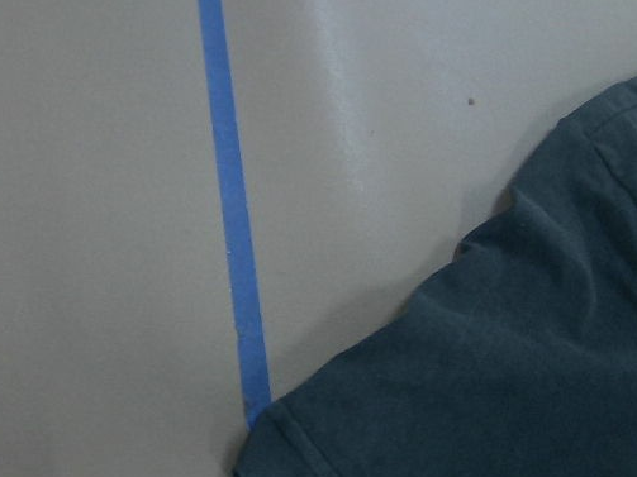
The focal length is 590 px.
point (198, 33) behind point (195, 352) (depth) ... 3.8 centimetres
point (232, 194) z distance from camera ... 22.3 centimetres
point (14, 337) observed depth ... 18.2 centimetres
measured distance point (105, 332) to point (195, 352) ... 3.1 centimetres
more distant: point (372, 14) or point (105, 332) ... point (372, 14)
